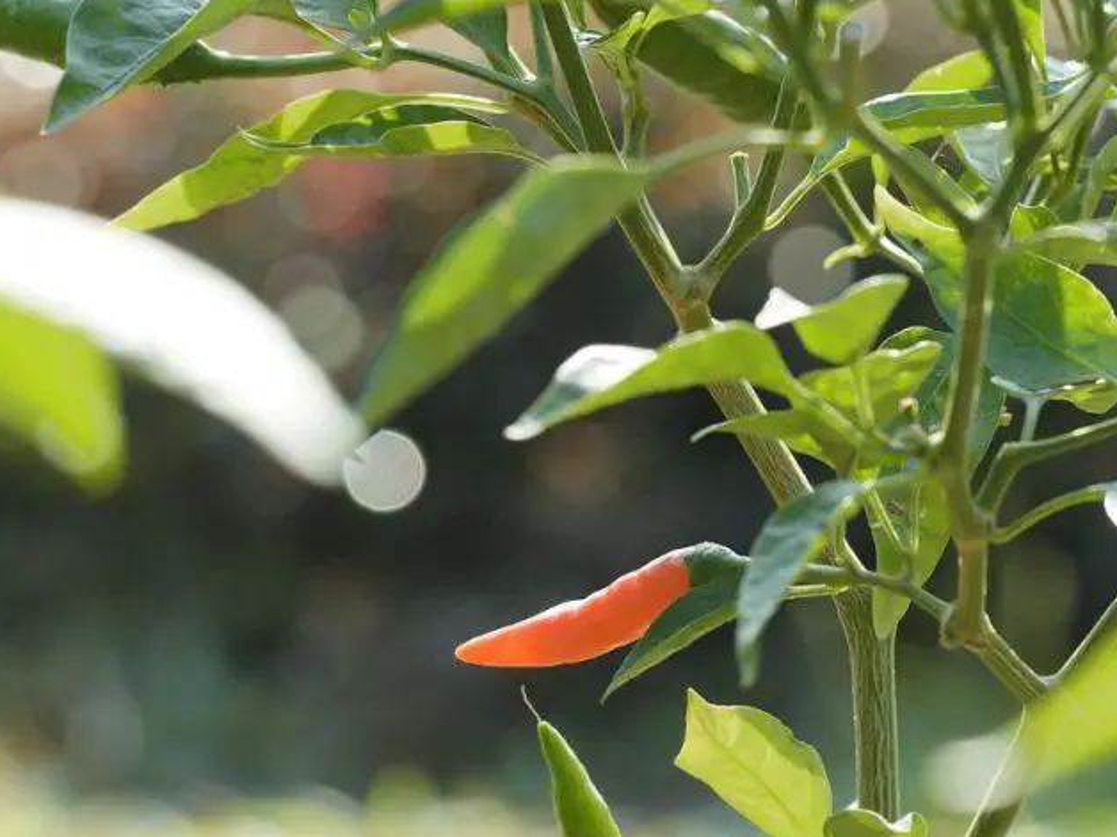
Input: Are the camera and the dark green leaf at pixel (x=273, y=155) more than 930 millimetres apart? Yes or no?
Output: No.
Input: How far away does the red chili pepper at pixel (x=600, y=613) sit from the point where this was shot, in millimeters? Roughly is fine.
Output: 471 millimetres.
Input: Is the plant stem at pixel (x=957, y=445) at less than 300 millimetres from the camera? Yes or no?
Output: No.
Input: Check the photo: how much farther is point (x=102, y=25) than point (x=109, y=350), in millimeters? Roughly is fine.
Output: 162 millimetres.
